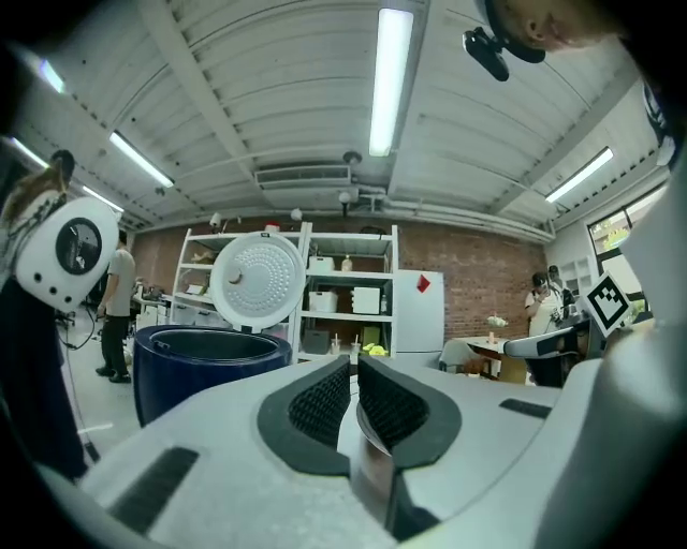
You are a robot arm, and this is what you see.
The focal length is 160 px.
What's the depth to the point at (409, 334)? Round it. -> Approx. 5 ft.
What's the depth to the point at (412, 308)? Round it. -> Approx. 5 ft.
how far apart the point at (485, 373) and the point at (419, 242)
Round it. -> Approx. 6 ft.
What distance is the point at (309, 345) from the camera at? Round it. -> Approx. 5 ft.
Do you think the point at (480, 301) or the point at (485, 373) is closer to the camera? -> The point at (485, 373).
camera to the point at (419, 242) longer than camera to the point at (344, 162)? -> Yes.
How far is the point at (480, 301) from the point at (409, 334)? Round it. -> Approx. 5 ft.
